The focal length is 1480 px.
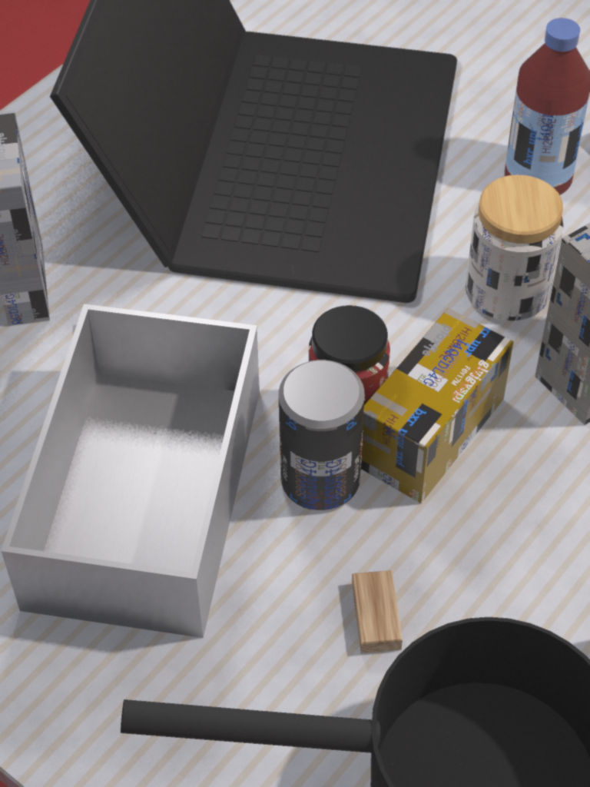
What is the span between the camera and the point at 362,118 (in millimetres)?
1482

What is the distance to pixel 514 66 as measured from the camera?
154.6 centimetres

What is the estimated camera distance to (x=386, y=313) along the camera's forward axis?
1341mm

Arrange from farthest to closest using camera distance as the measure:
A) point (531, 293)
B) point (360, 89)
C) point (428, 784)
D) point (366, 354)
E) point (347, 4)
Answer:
1. point (347, 4)
2. point (360, 89)
3. point (531, 293)
4. point (366, 354)
5. point (428, 784)

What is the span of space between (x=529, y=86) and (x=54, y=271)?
1.527 feet

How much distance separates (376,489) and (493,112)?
47.7cm

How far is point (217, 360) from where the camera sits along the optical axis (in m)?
1.255

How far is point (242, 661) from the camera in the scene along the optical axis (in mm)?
1130

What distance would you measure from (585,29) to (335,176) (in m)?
0.358

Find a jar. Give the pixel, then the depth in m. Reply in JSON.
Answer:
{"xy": [514, 247], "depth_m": 1.256}

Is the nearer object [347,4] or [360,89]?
[360,89]

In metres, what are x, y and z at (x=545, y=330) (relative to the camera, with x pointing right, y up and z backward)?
(0.210, 0.053, -1.244)

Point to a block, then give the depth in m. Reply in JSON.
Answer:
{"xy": [376, 612], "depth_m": 1.136}

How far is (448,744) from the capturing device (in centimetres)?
108.4

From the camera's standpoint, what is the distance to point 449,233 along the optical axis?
1402 millimetres

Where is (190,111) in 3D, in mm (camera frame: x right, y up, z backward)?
(-101, 271, -1431)

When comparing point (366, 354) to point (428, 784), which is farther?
point (366, 354)

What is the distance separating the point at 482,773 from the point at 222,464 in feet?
0.976

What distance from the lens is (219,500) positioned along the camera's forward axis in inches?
44.66
